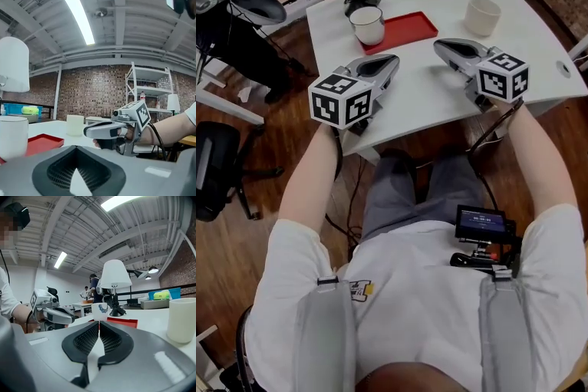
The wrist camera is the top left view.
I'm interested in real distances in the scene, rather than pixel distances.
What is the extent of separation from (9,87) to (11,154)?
302 mm

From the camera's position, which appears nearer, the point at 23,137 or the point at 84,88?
the point at 23,137

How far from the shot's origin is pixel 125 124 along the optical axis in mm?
195

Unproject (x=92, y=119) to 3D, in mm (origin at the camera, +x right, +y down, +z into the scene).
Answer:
(-103, 407, 1455)

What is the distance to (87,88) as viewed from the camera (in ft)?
7.971

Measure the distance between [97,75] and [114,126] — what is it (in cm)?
242.6

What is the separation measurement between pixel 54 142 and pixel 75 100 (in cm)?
225.2

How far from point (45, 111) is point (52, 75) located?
4.893 feet

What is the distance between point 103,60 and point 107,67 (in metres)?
0.283

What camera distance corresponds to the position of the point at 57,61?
2423 millimetres

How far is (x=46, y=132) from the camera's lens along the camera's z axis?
11.95 inches

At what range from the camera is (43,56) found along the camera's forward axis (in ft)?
8.097

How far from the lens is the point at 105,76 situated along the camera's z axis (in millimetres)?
2449

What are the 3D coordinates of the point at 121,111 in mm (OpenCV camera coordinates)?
(74, 41, 248)

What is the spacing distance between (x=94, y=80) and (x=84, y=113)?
106.9 cm

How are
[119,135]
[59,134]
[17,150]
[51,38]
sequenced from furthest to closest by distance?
[51,38] → [59,134] → [119,135] → [17,150]

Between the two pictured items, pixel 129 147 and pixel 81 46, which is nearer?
pixel 129 147

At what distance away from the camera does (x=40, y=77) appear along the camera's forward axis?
2.810m

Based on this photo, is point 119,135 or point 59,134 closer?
point 119,135

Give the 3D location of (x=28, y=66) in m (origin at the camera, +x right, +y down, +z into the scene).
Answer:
(-0.244, -0.127, 0.203)

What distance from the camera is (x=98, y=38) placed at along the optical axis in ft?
6.873

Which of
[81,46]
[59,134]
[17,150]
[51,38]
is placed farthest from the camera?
[81,46]

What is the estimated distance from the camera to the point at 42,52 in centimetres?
228.0
